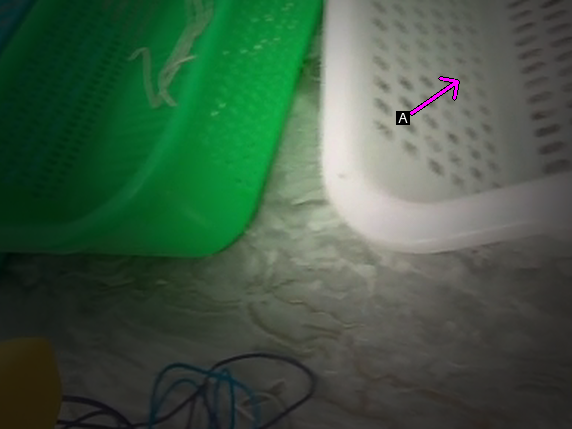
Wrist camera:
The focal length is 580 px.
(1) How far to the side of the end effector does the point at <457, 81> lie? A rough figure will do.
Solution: right by 64 millimetres
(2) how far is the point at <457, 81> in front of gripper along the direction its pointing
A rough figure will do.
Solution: 168 millimetres
